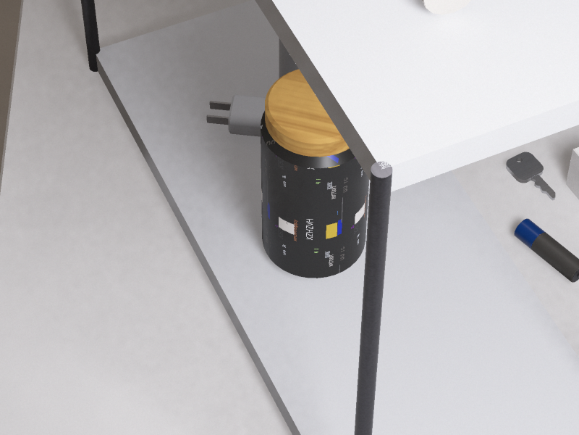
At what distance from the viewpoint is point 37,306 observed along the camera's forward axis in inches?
41.53

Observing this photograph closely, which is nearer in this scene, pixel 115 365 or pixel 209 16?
pixel 115 365

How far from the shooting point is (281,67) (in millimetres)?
1081

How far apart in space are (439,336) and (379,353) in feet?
0.127

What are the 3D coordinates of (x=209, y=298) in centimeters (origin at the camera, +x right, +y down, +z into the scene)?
(-5.0, 5.0, 105.9)

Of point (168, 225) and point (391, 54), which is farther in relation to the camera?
point (168, 225)

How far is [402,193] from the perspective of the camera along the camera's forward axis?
1.091 metres

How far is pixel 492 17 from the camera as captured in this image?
75.0cm

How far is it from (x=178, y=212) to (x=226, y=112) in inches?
3.41

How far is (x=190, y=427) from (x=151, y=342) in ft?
0.217

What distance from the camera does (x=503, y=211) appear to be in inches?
43.46

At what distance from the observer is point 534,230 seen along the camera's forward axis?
107.6 cm

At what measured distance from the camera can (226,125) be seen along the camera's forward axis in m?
1.128

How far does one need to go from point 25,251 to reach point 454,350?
282 mm

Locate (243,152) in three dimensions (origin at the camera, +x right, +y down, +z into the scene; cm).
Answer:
(-3.0, -4.3, 111.3)

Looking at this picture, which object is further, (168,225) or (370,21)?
(168,225)

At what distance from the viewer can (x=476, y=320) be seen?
3.374 ft
